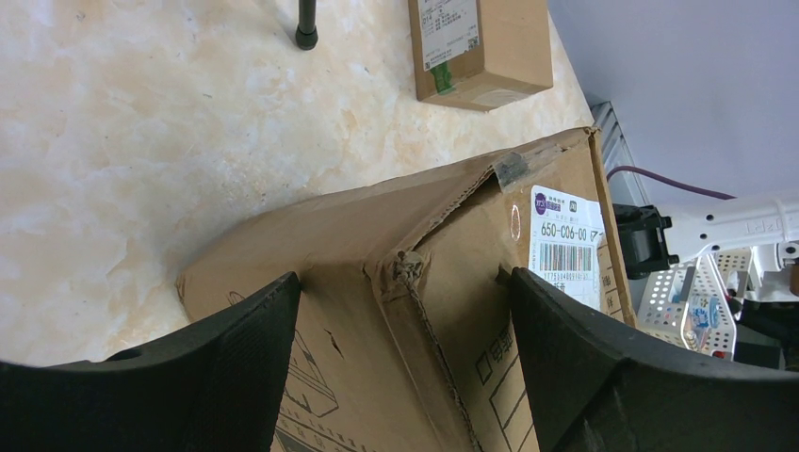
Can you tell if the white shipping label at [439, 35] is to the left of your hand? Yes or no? no
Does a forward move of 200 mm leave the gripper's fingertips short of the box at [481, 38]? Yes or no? yes
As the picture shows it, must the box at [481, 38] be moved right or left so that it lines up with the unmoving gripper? left
